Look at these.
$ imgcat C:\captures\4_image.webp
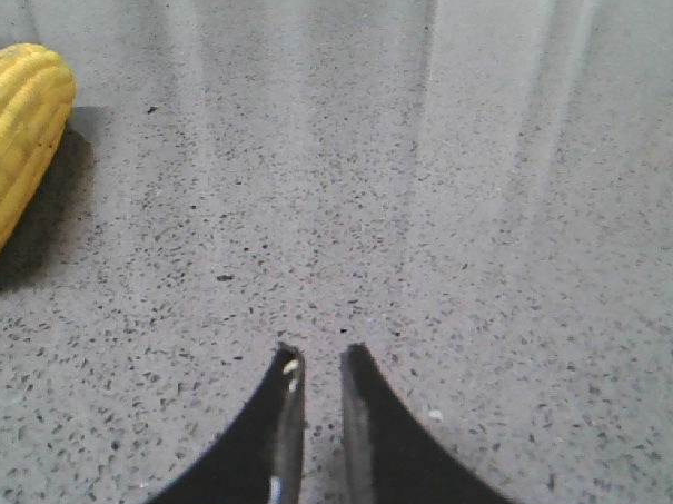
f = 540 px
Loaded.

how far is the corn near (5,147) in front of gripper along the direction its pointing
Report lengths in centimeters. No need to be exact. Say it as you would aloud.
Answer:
Ten centimetres.
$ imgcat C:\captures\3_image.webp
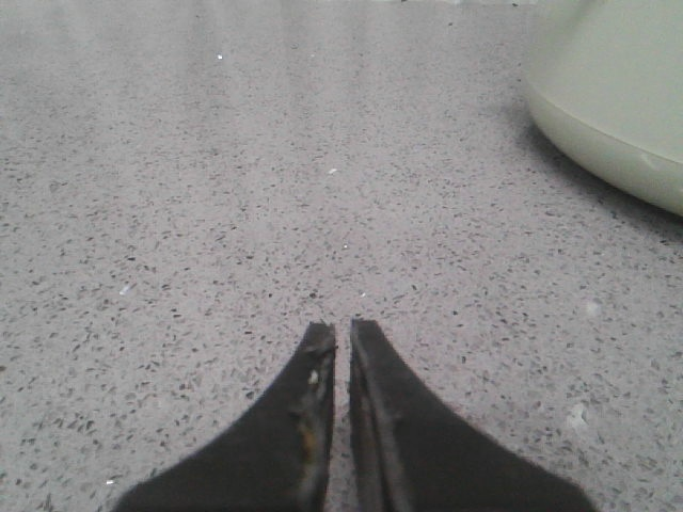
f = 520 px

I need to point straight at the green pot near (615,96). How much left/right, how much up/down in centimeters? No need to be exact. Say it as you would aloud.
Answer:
Twelve centimetres to the right / five centimetres up.
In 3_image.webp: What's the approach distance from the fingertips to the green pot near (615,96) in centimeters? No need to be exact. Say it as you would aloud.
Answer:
Thirteen centimetres.
